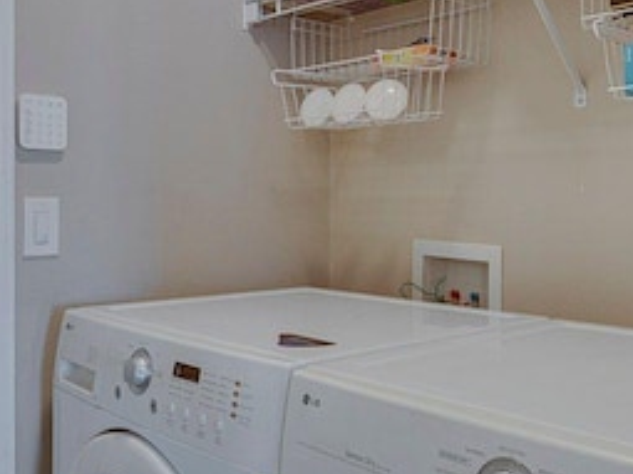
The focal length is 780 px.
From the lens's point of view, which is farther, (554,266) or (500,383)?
(554,266)

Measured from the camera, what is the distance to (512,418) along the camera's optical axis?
34.0 inches

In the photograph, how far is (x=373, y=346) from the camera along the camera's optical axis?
126 centimetres

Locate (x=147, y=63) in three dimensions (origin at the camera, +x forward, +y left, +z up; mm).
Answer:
(1787, 398, 405)

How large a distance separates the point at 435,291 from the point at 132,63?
916 millimetres

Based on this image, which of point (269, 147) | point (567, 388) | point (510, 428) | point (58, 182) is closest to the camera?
point (510, 428)

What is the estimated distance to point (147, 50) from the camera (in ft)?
5.86

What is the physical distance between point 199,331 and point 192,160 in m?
0.65

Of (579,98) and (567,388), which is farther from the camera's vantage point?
(579,98)

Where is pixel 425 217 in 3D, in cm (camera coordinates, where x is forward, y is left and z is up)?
(200, -26, 5)

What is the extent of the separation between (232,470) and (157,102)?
3.24 feet

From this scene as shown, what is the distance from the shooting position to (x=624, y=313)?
1.67m

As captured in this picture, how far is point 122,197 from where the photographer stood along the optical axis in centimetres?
175

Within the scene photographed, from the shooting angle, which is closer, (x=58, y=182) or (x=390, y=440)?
(x=390, y=440)

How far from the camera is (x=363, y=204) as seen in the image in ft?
7.06

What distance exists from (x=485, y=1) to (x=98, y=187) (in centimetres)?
98

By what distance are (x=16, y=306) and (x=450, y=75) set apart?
1142 mm

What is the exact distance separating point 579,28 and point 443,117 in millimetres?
370

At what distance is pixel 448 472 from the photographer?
87 centimetres

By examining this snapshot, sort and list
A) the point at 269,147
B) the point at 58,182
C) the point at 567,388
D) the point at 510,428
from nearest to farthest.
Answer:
the point at 510,428 → the point at 567,388 → the point at 58,182 → the point at 269,147

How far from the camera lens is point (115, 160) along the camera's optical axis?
173 centimetres

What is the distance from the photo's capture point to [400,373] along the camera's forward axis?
3.49ft

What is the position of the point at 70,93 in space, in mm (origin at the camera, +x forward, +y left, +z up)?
(1636, 535, 312)
